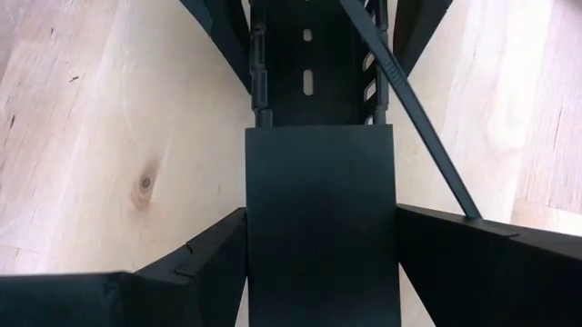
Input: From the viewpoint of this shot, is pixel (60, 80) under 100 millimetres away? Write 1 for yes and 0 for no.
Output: 0
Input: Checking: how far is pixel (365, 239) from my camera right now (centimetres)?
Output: It's about 9.8 centimetres away.
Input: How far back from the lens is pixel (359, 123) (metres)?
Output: Maybe 0.127 metres.
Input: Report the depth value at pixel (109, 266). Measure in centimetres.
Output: About 14.0 centimetres from the camera.
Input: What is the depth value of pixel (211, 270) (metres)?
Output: 0.065 metres or so.
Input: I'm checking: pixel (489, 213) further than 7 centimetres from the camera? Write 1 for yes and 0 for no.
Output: 1
